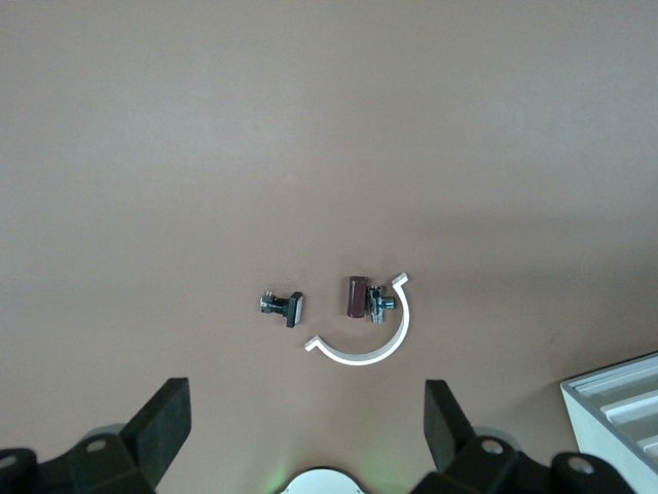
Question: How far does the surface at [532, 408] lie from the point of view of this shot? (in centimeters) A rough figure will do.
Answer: 67 cm

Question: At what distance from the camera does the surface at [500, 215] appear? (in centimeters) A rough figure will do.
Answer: 61 cm

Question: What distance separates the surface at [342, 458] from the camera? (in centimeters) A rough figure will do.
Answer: 70 cm

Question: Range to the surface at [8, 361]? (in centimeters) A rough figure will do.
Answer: 68 cm

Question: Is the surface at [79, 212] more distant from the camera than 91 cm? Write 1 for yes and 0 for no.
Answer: 0

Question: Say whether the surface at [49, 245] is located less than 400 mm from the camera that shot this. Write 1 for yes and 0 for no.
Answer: 0

